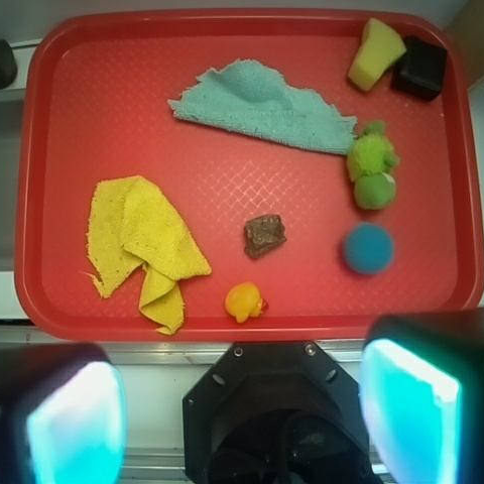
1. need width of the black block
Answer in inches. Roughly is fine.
2
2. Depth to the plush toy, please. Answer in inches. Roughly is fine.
11
